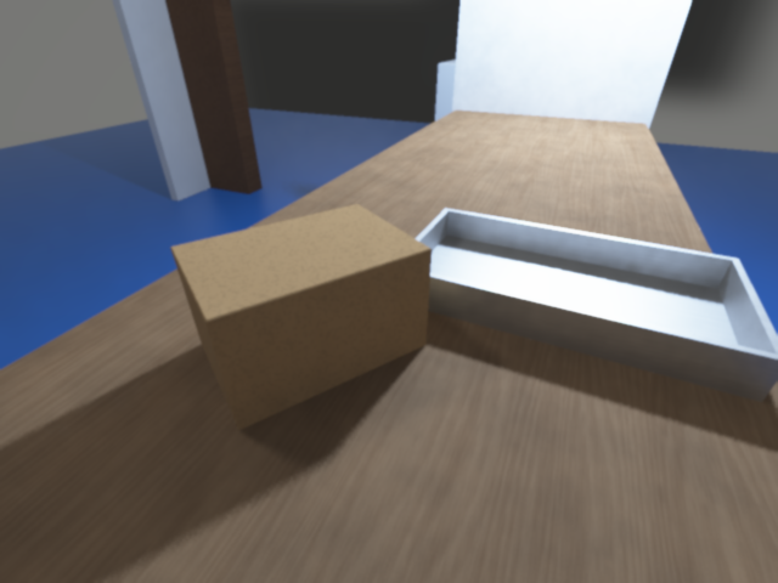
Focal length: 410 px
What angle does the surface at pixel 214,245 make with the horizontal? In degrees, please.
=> 0
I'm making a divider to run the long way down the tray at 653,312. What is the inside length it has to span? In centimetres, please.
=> 27.8
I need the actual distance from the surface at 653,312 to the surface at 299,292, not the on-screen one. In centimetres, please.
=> 31.5
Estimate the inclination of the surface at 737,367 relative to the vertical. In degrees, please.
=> 0
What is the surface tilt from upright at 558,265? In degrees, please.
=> 90
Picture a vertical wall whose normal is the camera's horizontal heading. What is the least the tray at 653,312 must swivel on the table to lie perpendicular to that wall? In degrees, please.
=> 64
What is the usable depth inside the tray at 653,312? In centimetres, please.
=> 3.2
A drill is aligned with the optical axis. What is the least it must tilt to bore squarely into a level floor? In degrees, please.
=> 57
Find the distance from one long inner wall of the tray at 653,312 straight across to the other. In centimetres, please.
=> 14.6
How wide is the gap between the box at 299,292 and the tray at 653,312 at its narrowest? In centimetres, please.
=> 1.1
